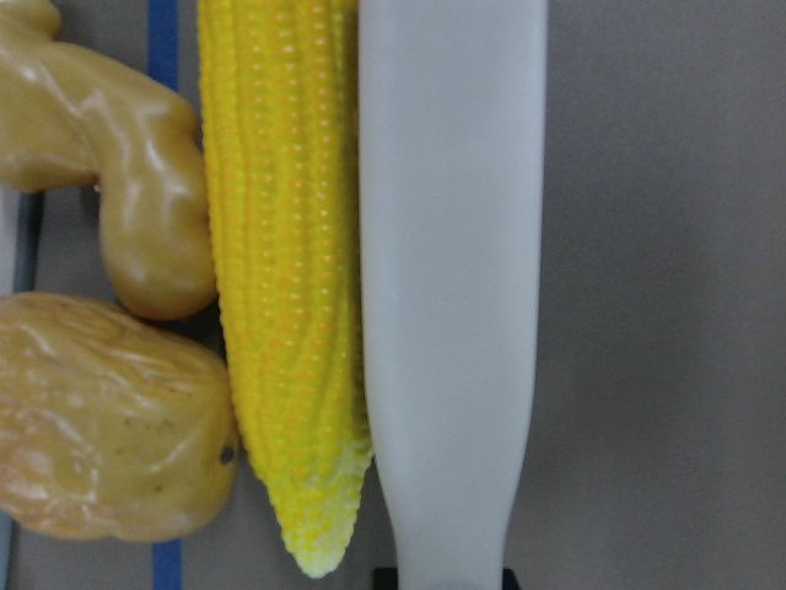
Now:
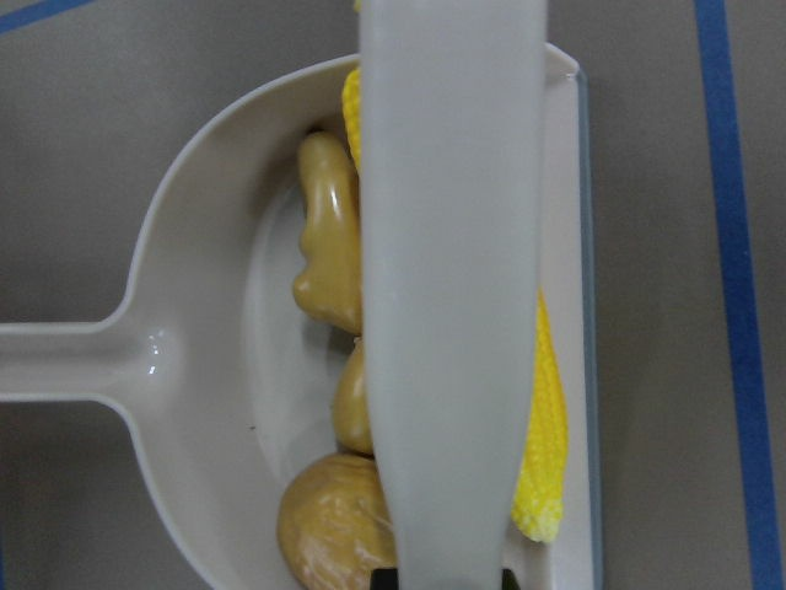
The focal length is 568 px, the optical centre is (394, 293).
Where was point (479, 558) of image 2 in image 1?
moved
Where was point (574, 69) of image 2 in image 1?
out of view
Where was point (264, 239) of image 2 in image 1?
out of view
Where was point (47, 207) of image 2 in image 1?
out of view
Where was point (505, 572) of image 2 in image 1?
on the gripper
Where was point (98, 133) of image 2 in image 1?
out of view
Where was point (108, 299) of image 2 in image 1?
out of view
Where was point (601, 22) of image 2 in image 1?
out of view
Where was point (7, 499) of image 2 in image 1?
out of view
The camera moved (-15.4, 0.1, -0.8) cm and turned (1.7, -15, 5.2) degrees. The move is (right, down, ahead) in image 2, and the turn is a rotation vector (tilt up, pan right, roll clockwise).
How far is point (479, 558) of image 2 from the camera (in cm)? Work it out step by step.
Same point in image 1: it moved, so can't triangulate
Depth by eye ≈ 12.0 cm
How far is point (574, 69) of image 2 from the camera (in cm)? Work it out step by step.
Same point in image 1: out of view, so can't triangulate
Depth by eye ≈ 21.5 cm
